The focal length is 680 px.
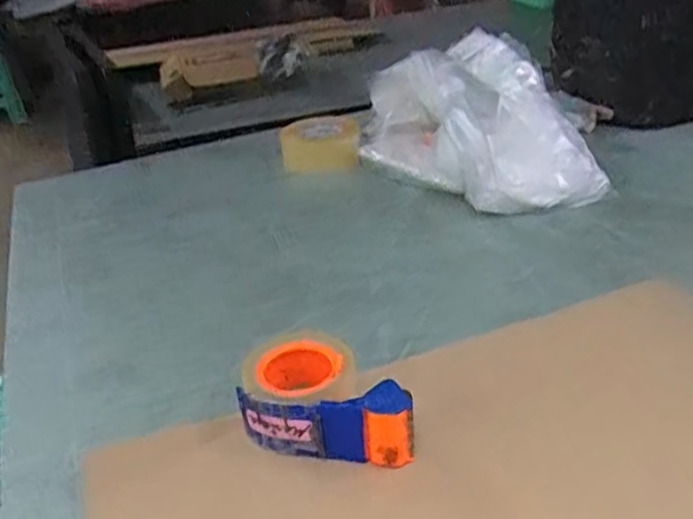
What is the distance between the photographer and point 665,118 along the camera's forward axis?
126.4 centimetres

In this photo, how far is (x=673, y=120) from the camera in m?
1.262

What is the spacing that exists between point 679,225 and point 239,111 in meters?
1.921

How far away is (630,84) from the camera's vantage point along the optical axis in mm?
1273

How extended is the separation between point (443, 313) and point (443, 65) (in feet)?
1.865

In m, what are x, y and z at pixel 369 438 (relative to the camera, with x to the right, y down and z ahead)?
(0.019, 0.146, 0.557)

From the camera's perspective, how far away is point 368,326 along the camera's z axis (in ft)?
2.538

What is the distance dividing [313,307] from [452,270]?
17.2 centimetres

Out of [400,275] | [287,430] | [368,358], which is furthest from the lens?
[400,275]

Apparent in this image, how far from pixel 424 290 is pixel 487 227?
0.176 metres

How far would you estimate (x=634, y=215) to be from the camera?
961 millimetres

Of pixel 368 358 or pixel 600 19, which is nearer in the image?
pixel 368 358

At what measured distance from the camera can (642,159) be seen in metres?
1.148

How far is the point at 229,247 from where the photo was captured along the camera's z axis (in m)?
1.018

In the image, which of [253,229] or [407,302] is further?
[253,229]

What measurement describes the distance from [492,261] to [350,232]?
0.668 feet

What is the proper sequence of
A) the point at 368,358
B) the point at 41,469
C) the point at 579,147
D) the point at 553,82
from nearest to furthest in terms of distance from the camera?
the point at 41,469
the point at 368,358
the point at 579,147
the point at 553,82

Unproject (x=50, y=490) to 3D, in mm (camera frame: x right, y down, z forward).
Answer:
(-257, 201, 594)

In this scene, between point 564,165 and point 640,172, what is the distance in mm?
190

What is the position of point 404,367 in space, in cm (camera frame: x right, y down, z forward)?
(5.7, 10.5, 66.9)

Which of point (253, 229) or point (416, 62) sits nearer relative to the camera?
point (253, 229)

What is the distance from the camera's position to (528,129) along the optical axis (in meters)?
0.986

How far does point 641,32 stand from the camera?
124.2 centimetres
